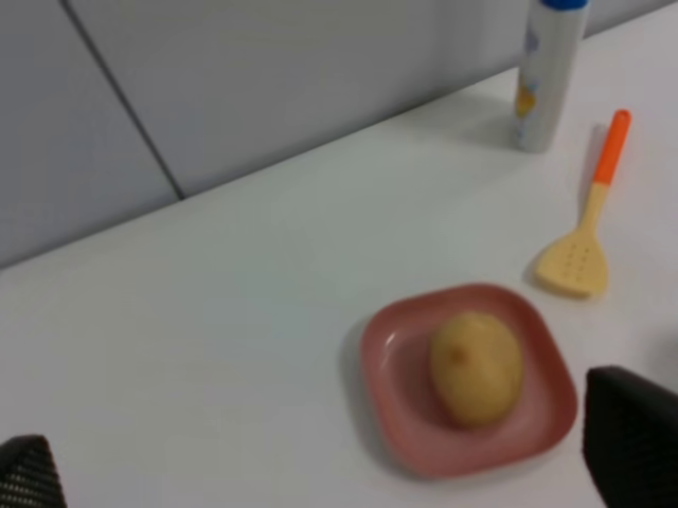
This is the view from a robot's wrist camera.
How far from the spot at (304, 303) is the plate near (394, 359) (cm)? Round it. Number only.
9
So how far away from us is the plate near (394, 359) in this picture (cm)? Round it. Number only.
47
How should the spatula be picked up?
Grip it across the narrow handle, coming down from above.
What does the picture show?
A white table holds a rounded yellowish-brown object in a reddish square dish, a toy-like spatula and a white cylindrical container, with a grey panel behind and dark gripper tips at the edges.
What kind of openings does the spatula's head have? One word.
Slots
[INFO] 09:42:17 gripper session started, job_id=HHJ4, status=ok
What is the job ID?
HHJ4
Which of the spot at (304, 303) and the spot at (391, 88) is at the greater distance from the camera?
spot at (391, 88)
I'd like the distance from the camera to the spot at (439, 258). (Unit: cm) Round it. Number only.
53
